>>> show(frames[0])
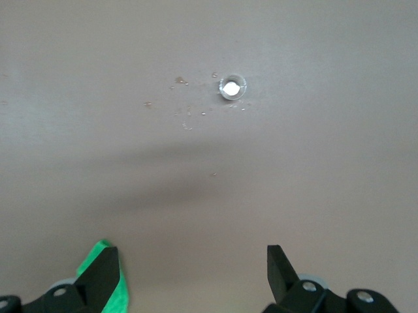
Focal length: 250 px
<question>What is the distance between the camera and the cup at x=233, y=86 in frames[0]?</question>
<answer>54.8cm.</answer>
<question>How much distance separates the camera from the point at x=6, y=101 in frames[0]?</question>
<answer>55.7cm.</answer>
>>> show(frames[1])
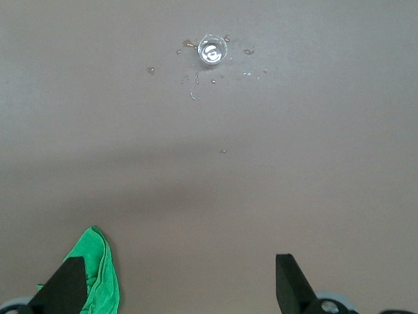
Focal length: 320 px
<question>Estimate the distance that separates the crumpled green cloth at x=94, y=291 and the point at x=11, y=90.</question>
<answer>44.2cm.</answer>
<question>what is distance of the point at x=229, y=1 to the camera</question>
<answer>59.9cm.</answer>
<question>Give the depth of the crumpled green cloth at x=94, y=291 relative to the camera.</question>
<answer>67.4cm.</answer>
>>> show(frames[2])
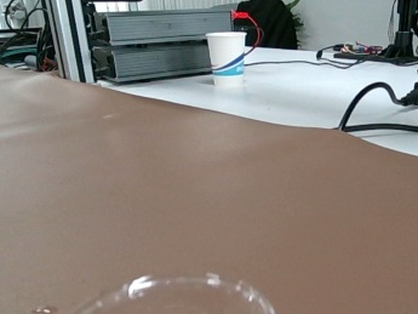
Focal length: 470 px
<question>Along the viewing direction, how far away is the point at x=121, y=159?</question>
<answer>43.5cm.</answer>
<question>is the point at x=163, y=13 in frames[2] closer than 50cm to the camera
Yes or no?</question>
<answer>No.</answer>
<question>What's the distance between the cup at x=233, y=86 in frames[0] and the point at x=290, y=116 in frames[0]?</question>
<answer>14.2cm.</answer>
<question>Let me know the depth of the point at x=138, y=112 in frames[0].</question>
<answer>56.0cm.</answer>
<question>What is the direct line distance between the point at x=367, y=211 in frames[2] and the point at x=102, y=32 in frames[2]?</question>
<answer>71.6cm.</answer>
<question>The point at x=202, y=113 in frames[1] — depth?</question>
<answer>64.0cm.</answer>
